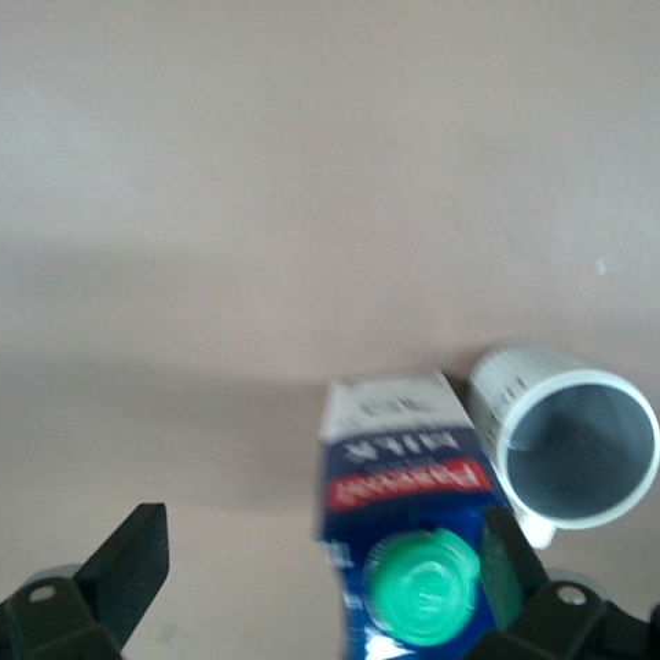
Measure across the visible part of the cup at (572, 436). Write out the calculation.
Real span ≈ 11.1 cm
Edge pixels: (532, 345), (610, 521)
Span in the image = √((610 - 532)² + (521 - 345)²) = 193 px
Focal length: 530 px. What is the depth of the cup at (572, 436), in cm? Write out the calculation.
Distance = focal length · real span / span in the image = 530 · 11.1 / 193 = 30.5 cm
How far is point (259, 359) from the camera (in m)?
0.354
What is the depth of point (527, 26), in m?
0.318
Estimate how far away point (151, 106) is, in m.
0.326
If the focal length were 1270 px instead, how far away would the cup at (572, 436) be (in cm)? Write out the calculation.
Distance = focal length · real span / span in the image = 1270 · 11.1 / 193 = 73.0 cm
